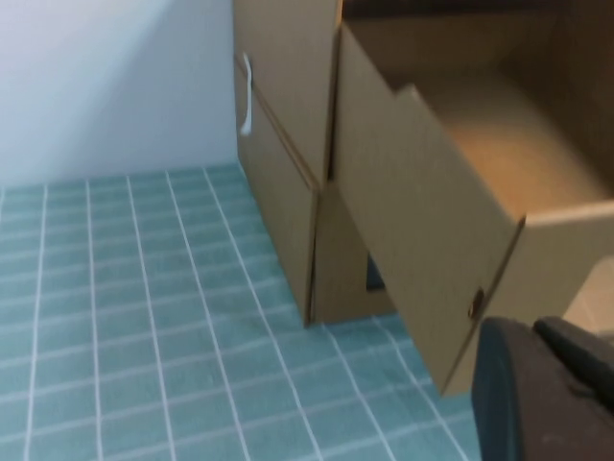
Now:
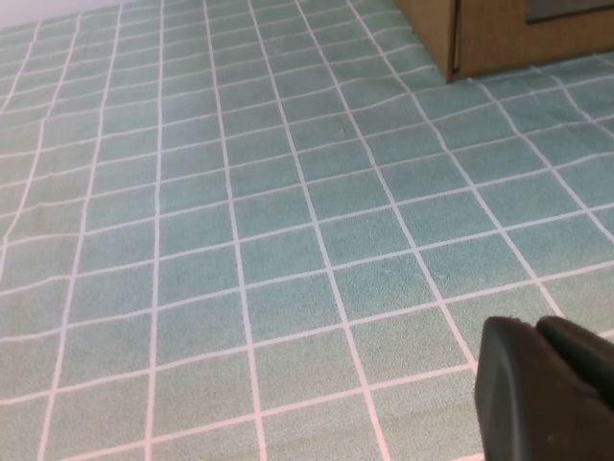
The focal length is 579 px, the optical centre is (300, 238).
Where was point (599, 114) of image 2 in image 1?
[422, 376]
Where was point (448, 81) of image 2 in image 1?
[305, 326]
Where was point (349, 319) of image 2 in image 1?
out of view
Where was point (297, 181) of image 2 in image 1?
[166, 440]
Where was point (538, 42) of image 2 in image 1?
[377, 302]
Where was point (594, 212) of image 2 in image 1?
out of view
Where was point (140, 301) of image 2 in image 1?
out of view
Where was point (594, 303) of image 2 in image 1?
out of view
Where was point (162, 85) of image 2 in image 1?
[40, 304]
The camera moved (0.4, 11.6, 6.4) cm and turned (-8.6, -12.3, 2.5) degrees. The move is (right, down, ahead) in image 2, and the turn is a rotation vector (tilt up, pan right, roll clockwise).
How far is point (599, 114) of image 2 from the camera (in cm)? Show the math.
Same point in image 1: (422, 376)
Lens distortion: small
Corrected for the turn = (422, 376) rotated by (8.6, 12.3, -2.5) degrees = (560, 285)
Disparity in y = 285 - 114 = 171 px
Pixels from centre = 285 - 238 = 47 px
Depth = (focal length × move down - pixels from centre × move ahead) / disparity = (579 × 11.6 - 47 × 6.4) / 171 = (6716.4 - 300.8) / 171 = 6415.6 / 171 = 37.5 cm
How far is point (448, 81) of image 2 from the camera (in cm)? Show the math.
Same point in image 1: (305, 326)
Lens distortion: small
Corrected for the turn = (305, 326) rotated by (8.6, 12.3, -2.5) degrees = (433, 236)
Disparity in y = 236 - 81 = 155 px
Pixels from centre = 236 - 238 = -2 px
Depth = (focal length × move down - pixels from centre × move ahead) / disparity = (579 × 11.6 - (-2) × 6.4) / 155 = (6716.4 - (-12.8)) / 155 = 6729.2 / 155 = 43.4 cm
